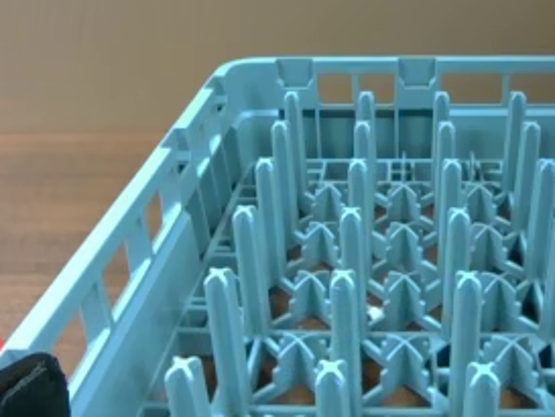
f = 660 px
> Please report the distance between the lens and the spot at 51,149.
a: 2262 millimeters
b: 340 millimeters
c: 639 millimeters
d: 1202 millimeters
c: 639 millimeters
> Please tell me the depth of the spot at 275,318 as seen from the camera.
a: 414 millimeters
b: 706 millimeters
a: 414 millimeters
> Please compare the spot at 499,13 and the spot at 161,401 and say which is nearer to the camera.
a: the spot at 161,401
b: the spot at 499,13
a: the spot at 161,401
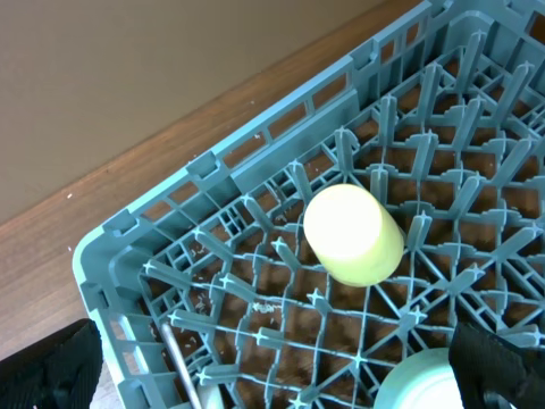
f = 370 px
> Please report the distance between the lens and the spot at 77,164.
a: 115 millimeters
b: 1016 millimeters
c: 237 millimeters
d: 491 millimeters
d: 491 millimeters
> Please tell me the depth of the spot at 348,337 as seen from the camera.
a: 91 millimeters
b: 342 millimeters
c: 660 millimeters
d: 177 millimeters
b: 342 millimeters
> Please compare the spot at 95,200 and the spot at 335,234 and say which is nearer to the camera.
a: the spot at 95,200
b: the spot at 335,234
b: the spot at 335,234
